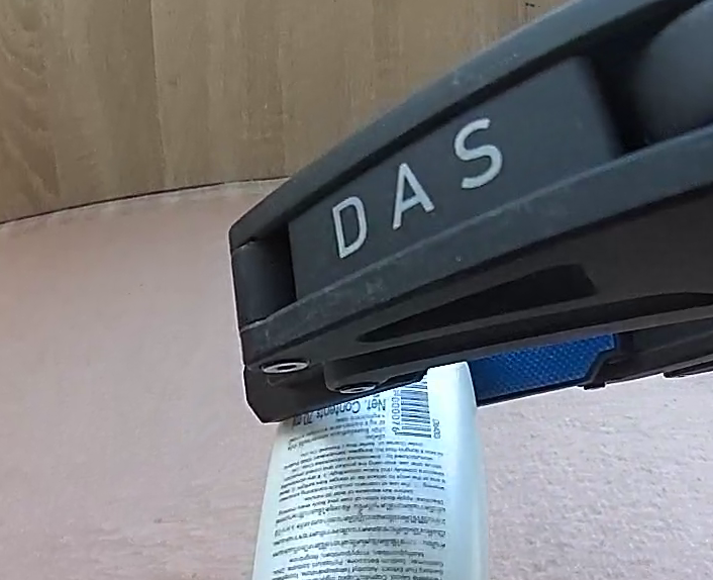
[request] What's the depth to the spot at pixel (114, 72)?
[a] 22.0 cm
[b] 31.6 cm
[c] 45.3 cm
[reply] c
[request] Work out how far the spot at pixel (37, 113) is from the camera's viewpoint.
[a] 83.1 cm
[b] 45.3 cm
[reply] b
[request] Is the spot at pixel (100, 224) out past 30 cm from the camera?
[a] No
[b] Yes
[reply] b
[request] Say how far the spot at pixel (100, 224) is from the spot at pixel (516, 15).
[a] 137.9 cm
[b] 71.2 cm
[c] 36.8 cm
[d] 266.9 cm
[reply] c
